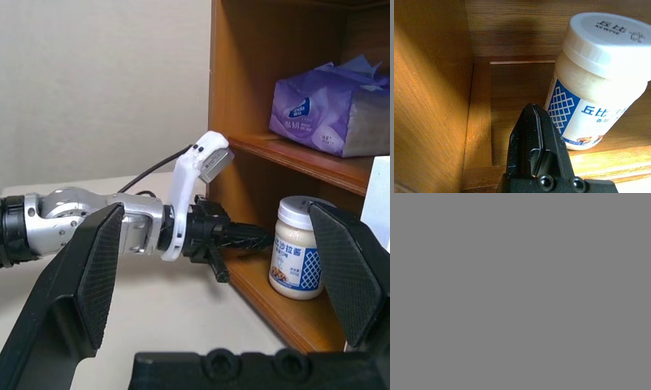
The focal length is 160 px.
The distance of the cabinet @ [434, 92] from the white bottle @ [599, 76] is about 90mm.
Measured from the camera, the farther of the spot at pixel [411, 168] and the white bottle @ [599, 76] is the white bottle @ [599, 76].
Along the camera's viewing axis, the spot at pixel [490, 157] is 136mm out.
The Euclidean distance from the spot at pixel [481, 146] to the spot at pixel [403, 12] measures 112mm.
